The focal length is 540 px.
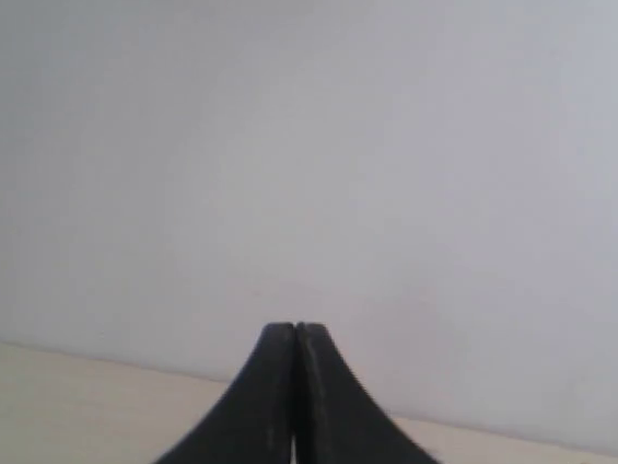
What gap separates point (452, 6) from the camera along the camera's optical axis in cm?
65.5

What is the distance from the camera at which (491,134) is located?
0.70 metres

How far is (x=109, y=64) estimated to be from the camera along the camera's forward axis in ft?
2.00

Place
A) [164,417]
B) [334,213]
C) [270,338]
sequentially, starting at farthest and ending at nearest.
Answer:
[334,213], [164,417], [270,338]

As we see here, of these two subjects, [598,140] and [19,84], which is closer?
[19,84]

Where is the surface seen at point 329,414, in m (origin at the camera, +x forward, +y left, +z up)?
(0.081, -0.003, -0.027)

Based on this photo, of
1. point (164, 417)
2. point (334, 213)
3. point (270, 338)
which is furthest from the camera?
point (334, 213)

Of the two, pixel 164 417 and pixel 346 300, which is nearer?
pixel 164 417

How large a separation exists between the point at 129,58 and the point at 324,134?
0.24m

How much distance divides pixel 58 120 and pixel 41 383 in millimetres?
294

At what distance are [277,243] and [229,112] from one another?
17.6cm

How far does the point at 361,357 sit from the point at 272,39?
43.5 centimetres

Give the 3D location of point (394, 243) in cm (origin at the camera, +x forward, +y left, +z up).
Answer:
(72.2, -11.4, -1.5)

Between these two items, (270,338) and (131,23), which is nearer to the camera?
(270,338)

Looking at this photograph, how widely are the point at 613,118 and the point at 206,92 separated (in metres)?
0.53

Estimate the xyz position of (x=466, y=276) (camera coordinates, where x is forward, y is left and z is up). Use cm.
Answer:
(75.1, -21.6, -6.1)

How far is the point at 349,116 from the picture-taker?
0.67m

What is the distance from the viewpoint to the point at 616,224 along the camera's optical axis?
76.6cm

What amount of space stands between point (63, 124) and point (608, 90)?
26.86 inches

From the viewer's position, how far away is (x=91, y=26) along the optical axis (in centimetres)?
59.5

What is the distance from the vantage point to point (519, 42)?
2.225 ft

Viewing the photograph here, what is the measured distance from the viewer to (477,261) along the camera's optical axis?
747 mm

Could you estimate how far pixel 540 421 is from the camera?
832mm
